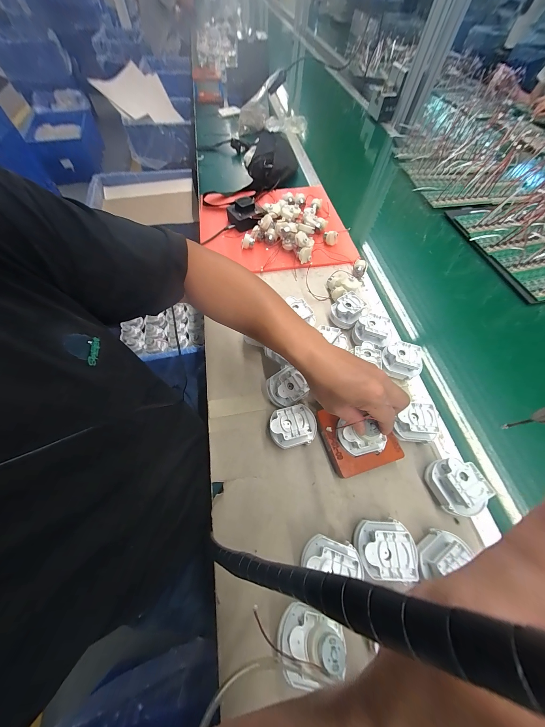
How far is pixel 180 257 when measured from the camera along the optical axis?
29.4 centimetres

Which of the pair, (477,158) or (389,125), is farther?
(389,125)

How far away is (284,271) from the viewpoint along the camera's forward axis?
1.772 ft

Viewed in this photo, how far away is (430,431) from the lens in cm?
33.2

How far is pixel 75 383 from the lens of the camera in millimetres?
207

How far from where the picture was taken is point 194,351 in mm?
632

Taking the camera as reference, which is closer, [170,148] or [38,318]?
[38,318]

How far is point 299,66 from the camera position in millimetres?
1260

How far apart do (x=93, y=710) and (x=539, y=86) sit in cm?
324.1

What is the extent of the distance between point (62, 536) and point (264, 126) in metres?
1.264

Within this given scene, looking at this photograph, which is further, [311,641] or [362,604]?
[311,641]

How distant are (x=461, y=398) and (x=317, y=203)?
731mm

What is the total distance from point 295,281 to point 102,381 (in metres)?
0.426

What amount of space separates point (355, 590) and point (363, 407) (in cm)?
17.7

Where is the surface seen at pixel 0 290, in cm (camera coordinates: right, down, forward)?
(-19.8, -5.3, 16.8)

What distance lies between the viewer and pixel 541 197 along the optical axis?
589mm

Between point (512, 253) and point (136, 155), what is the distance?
6.262ft

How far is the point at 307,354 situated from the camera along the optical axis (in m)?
0.265

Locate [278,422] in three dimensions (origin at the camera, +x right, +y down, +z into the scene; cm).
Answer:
(0.9, 8.6, 33.3)

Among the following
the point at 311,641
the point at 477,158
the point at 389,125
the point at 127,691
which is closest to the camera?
the point at 311,641

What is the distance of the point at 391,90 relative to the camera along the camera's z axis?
960 millimetres

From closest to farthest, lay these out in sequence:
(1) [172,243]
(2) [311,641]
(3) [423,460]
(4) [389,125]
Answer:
1. (2) [311,641]
2. (1) [172,243]
3. (3) [423,460]
4. (4) [389,125]

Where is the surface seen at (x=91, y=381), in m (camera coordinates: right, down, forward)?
(-0.176, 0.018, 0.223)
